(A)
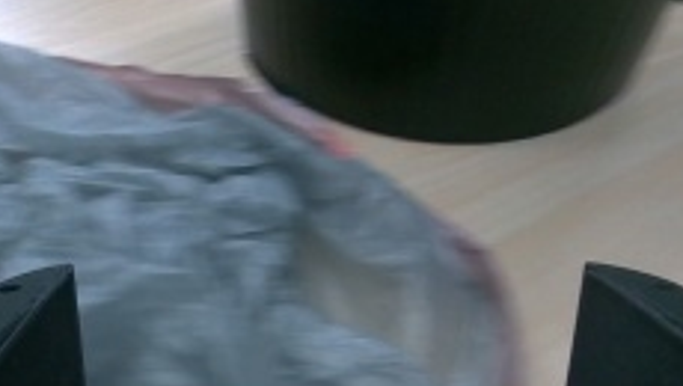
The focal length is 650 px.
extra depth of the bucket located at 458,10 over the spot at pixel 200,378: 84mm
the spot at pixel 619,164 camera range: 278mm
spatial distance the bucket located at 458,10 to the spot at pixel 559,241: 91mm
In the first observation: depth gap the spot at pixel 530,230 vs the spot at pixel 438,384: 52mm
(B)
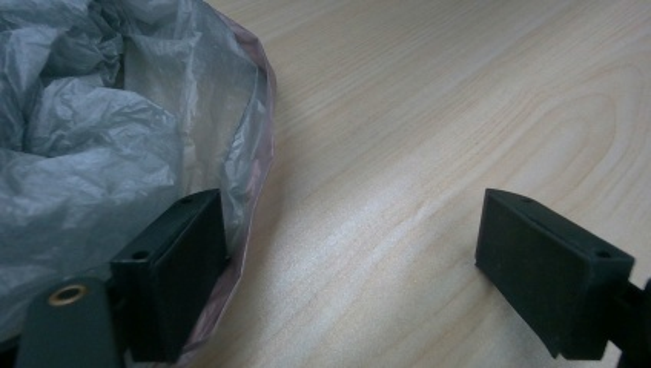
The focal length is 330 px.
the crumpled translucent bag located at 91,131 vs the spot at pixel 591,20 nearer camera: the crumpled translucent bag located at 91,131
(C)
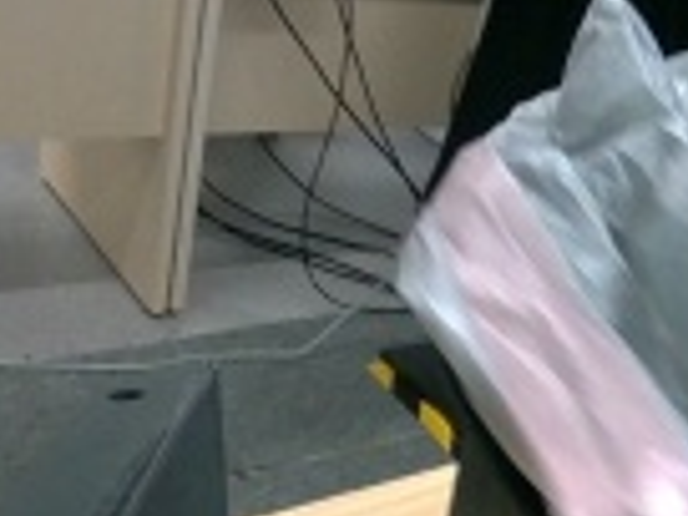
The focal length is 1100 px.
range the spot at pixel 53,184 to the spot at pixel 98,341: 527mm
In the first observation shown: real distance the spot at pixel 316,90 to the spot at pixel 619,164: 128mm
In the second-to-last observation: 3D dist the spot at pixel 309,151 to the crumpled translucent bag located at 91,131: 72mm
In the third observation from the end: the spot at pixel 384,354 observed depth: 170mm
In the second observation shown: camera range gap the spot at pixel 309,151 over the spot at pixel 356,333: 33mm
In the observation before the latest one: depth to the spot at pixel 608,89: 155mm
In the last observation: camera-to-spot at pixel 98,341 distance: 1803mm
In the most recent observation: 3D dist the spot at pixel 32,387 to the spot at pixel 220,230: 656mm
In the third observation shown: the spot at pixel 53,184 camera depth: 2221mm
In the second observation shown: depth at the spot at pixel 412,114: 144mm
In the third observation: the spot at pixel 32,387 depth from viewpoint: 1659mm
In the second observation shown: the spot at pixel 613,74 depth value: 161mm
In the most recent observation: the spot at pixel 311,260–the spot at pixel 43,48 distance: 737mm
